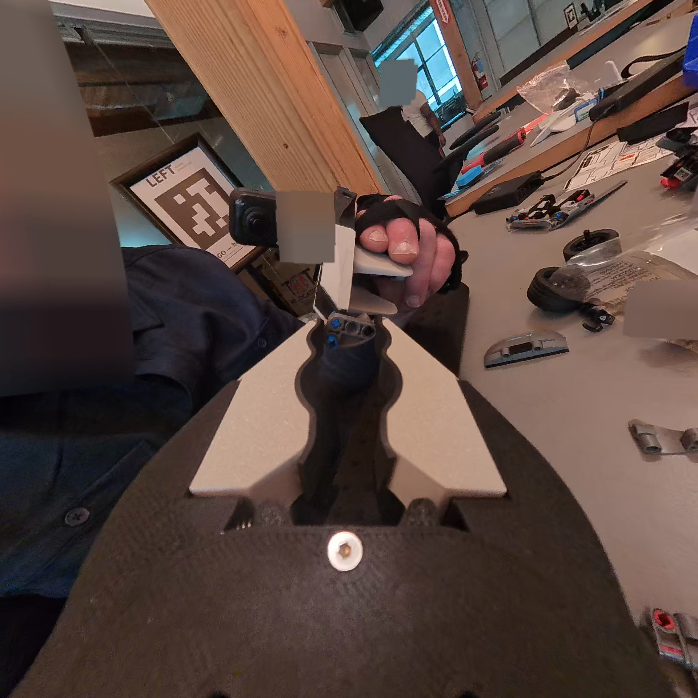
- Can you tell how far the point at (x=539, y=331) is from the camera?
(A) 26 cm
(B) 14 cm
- A
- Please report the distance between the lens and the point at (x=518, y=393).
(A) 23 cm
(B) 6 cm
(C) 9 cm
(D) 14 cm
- A
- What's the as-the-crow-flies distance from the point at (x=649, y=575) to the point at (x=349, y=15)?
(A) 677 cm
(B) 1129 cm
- A
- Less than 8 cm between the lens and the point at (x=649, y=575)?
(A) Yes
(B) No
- B
